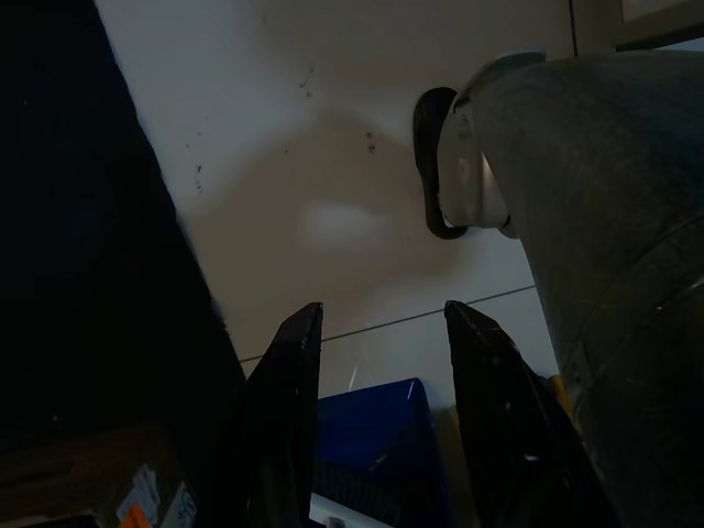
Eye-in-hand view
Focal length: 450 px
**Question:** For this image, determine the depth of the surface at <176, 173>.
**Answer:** 56.3 centimetres

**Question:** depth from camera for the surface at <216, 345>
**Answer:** 62.4 centimetres

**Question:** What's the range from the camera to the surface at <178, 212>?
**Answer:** 57.7 centimetres

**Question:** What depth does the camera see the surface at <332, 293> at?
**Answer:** 61.5 centimetres

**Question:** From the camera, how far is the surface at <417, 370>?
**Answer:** 64.7 centimetres

